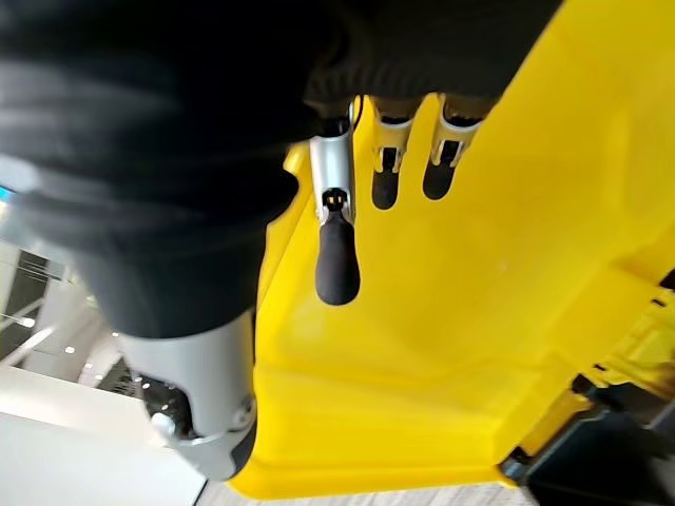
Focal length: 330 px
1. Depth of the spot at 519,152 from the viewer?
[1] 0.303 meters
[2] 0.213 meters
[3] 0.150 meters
[2]
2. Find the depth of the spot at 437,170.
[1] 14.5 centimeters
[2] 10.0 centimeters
[1]
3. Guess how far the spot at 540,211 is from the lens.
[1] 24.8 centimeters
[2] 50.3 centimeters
[1]
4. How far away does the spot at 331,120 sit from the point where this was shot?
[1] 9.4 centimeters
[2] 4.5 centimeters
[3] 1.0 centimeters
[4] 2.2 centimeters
[1]
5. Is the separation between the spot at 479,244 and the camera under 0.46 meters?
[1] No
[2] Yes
[2]
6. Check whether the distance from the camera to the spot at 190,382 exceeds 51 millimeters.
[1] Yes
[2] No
[1]
